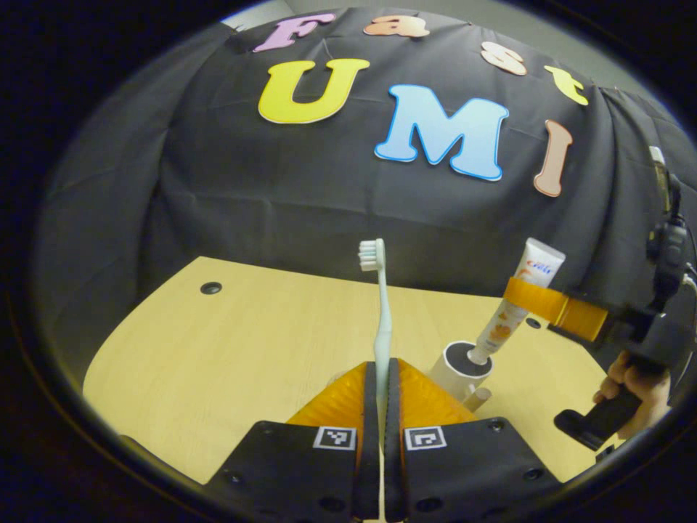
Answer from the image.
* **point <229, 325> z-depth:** 17.2 in
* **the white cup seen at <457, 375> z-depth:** 9.3 in
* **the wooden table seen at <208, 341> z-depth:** 14.9 in
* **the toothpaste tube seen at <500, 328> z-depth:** 8.4 in
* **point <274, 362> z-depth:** 14.3 in
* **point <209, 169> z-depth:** 27.1 in
